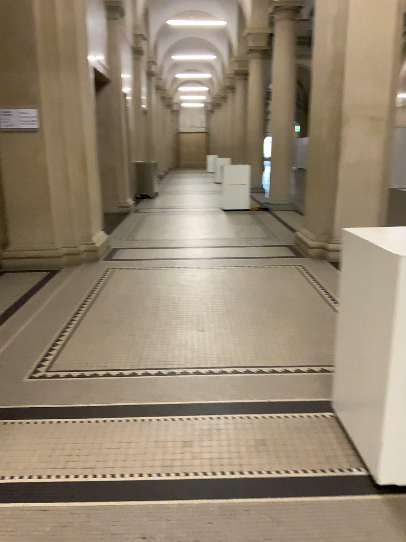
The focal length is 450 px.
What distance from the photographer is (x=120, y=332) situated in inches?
139

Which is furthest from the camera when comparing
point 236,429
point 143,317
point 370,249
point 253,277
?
point 253,277

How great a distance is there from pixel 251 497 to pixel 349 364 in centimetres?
76

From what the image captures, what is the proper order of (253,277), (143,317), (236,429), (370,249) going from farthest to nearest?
(253,277)
(143,317)
(236,429)
(370,249)

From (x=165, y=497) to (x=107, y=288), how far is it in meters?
2.98

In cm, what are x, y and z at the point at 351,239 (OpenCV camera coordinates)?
(68, -14, 208)

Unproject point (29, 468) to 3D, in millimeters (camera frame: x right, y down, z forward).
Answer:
(-778, 886, 2016)

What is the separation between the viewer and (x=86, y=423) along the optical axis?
2.35 meters

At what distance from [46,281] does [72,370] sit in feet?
7.25

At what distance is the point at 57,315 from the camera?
12.8ft

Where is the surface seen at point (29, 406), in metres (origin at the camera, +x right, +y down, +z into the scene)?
(-0.96, 0.76, 2.49)

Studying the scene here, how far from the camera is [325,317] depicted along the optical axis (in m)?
3.76

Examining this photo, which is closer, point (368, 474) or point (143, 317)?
point (368, 474)

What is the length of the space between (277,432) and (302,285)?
2470 mm

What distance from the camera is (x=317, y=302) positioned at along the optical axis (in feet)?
13.5

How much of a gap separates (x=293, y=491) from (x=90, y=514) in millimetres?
824

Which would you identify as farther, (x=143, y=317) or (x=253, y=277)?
(x=253, y=277)

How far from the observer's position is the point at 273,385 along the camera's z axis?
2.70 m

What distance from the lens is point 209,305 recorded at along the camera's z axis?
4.10m

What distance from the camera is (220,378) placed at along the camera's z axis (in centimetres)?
279

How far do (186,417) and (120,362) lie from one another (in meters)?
0.80

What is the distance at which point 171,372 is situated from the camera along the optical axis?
9.43 feet
